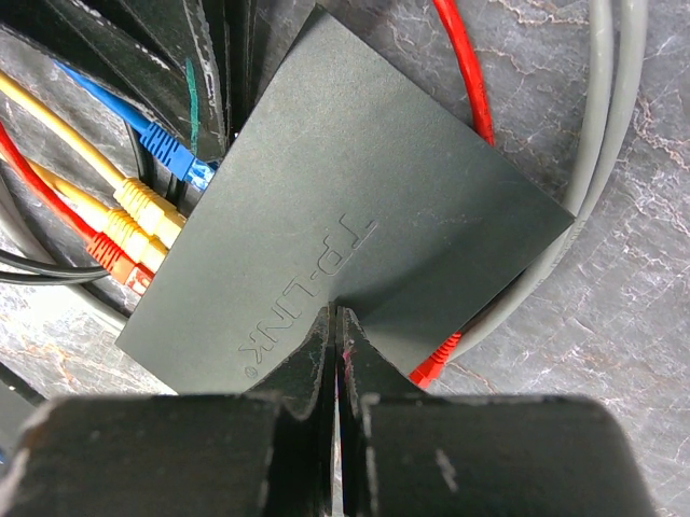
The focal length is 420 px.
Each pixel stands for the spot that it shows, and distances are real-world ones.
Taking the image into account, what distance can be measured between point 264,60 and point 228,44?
42mm

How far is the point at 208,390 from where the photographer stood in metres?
0.179

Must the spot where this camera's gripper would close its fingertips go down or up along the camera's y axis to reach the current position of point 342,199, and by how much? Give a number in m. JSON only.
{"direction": "up", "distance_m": 0.040}

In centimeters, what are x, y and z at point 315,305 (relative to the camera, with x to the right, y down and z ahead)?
(-1.0, 1.7, 15.4)

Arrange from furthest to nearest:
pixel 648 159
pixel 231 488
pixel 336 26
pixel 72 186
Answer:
pixel 72 186
pixel 648 159
pixel 336 26
pixel 231 488

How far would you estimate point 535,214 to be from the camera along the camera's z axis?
0.418ft

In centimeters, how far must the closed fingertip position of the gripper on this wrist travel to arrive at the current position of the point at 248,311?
3.6

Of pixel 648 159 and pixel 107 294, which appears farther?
pixel 107 294

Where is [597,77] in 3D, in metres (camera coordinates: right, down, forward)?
(0.084, -0.060, 0.137)

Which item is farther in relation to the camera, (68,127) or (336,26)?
(68,127)

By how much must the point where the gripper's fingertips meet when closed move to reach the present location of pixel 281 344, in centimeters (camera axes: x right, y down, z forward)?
(-2.2, 1.2, 1.4)

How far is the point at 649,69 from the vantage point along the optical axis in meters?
0.134

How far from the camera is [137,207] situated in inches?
6.53

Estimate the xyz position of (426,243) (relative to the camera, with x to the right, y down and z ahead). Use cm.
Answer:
(2.7, -0.5, 13.7)

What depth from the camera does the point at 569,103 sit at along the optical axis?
14.2cm

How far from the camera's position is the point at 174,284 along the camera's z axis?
0.162 metres

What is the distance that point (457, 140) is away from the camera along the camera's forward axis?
124mm

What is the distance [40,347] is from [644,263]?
29.8cm

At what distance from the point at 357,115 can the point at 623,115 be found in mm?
91

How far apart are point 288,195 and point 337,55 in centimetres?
4.5

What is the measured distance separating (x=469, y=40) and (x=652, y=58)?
0.058m

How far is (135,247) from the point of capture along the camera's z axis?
0.173 metres

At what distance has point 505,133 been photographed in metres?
0.149

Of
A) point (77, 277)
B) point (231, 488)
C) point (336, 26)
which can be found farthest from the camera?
point (77, 277)

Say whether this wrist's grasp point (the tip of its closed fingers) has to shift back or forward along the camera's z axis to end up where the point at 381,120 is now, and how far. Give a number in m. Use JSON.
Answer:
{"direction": "back", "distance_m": 0.024}

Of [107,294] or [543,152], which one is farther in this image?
[107,294]

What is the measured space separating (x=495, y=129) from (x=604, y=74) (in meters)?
0.037
